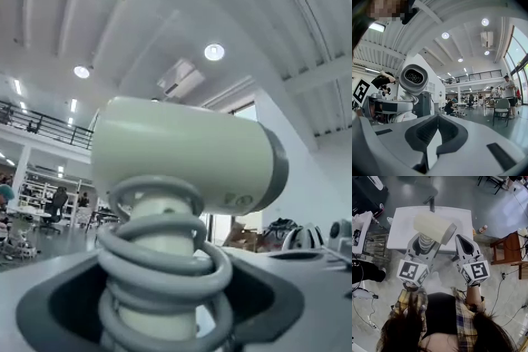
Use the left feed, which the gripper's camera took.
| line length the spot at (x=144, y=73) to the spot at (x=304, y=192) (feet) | 19.6 |
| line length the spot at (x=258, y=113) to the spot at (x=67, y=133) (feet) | 20.8 |
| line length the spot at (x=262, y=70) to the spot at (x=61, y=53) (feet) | 21.8 |
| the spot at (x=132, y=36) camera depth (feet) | 13.2 |
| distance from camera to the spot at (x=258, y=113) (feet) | 13.5 |
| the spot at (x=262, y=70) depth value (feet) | 4.9 |
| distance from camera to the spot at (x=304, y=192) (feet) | 9.6 |
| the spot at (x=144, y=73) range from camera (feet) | 17.5 |
